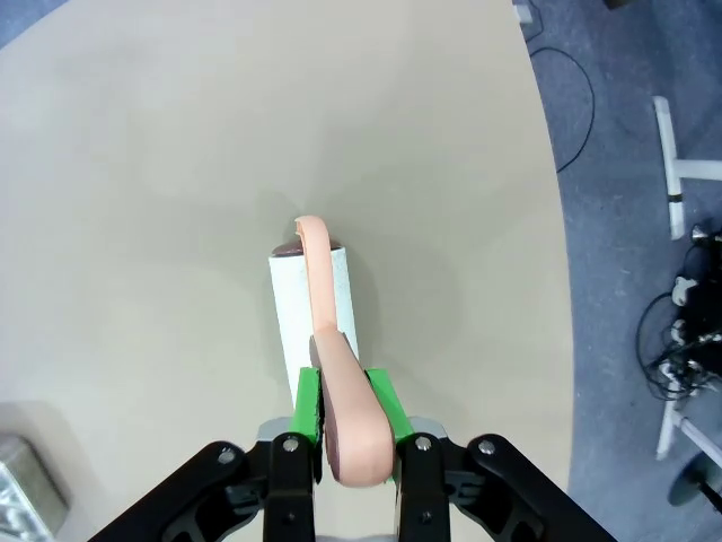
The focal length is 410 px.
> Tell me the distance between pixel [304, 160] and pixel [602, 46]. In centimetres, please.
132.5
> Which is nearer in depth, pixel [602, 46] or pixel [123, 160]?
pixel [123, 160]
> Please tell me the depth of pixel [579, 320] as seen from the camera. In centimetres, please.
123.7
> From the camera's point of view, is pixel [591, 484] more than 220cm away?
No.
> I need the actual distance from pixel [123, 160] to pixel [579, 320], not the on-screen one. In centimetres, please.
135.5
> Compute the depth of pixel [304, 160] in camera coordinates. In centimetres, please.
24.8
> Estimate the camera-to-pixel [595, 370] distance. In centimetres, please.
128.2
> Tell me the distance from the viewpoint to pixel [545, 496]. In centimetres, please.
7.9
